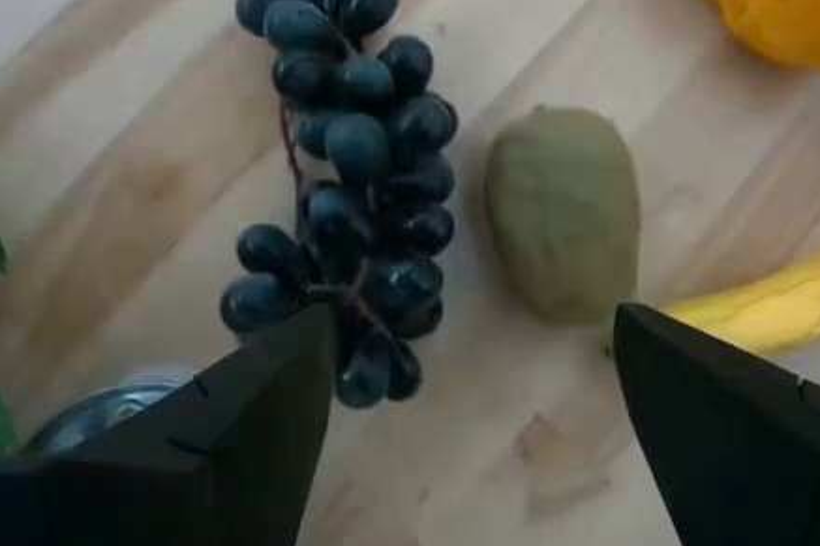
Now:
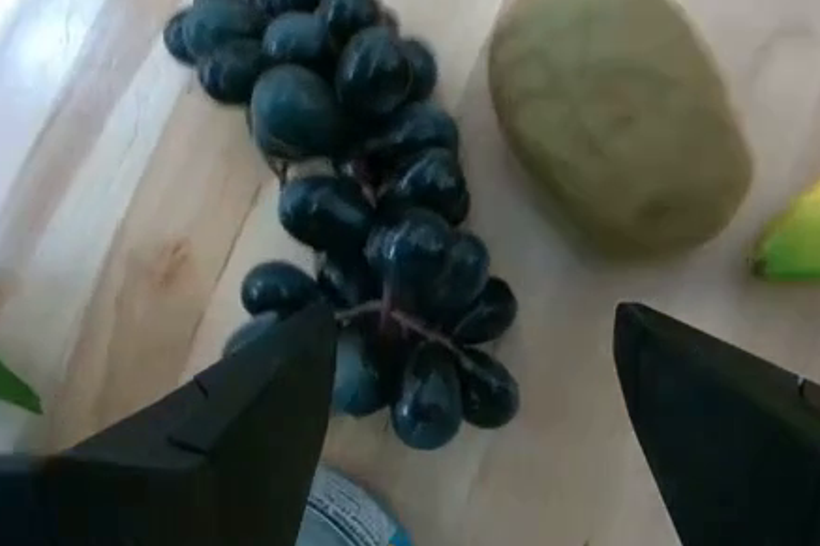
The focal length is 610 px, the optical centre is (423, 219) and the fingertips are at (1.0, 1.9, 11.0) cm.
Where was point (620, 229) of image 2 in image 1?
[540, 304]
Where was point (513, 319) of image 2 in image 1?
[435, 328]
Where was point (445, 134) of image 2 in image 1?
[445, 189]
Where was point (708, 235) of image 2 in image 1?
[588, 324]
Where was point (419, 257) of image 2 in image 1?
[412, 288]
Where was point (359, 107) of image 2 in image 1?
[399, 153]
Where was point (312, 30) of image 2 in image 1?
[381, 80]
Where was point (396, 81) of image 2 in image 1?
[432, 143]
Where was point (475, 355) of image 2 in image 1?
[402, 347]
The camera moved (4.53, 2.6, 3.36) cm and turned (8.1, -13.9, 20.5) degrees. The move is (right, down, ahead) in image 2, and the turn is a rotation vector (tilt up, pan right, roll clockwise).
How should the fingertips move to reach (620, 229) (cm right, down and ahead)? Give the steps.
Same point in image 1: (540, 304)
Lens distortion: small
With the camera's turn undone = (540, 304) rotated by (-8.1, 13.9, -20.5) degrees = (749, 324)
Shift in x = 749 − 620 = 129 px
Pixels from centre = 749 − 423 = 326 px
Depth = (focal length × move right − pixels from centre × move ahead) ÷ shift = (610 × 4.53 − 326 × 3.36) ÷ 129 = (2763.3 − 1095.36) ÷ 129 = 1667.94 ÷ 129 = 12.9 cm
Right of the camera = (x − centre x) × depth ÷ focal length = (620 − 423) × 12.9 ÷ 610 = 4.2 cm
Down from the camera = (y − centre y) × depth ÷ focal length = (229 − 219) × 12.9 ÷ 610 = 0.2 cm
Offset = (right, down, depth) − fingertips = (4.2, 0.2, 12.9) − (1.0, 1.9, 11.0) = (3.2, -1.7, 1.9) cm
Is that point where the fingertips would close? no
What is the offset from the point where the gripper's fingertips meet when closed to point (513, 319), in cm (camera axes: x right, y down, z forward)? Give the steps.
Same point in image 1: (435, 328)
Lens distortion: small
With the camera's turn undone = (435, 328) rotated by (-8.1, 13.9, -20.5) degrees = (644, 385)
Shift in x = 644 − 513 = 131 px
Pixels from centre = 644 − 423 = 221 px
Depth = (focal length × move right − pixels from centre × move ahead) ÷ shift = (610 × 4.53 − 221 × 3.36) ÷ 131 = (2763.3 − 742.56) ÷ 131 = 2020.74 ÷ 131 = 15.4 cm
Right of the camera = (x − centre x) × depth ÷ focal length = (513 − 423) × 15.4 ÷ 610 = 2.3 cm
Down from the camera = (y − centre y) × depth ÷ focal length = (319 − 219) × 15.4 ÷ 610 = 2.5 cm
Offset = (right, down, depth) − fingertips = (2.3, 2.5, 15.4) − (1.0, 1.9, 11.0) = (1.3, 0.6, 4.4) cm
Is that point where the fingertips would close? no
